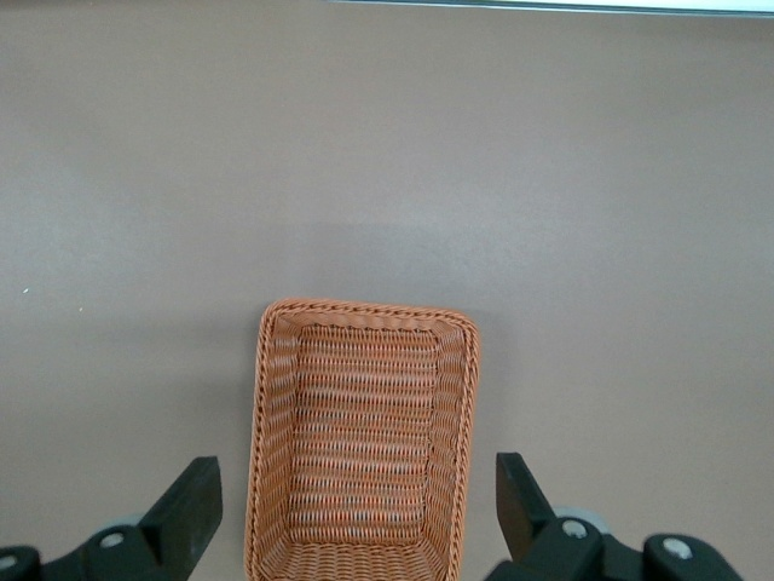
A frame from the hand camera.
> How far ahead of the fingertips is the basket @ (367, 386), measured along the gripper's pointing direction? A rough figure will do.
16 in more.
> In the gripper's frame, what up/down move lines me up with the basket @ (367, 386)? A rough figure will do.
It's 4 in down in the gripper's frame.
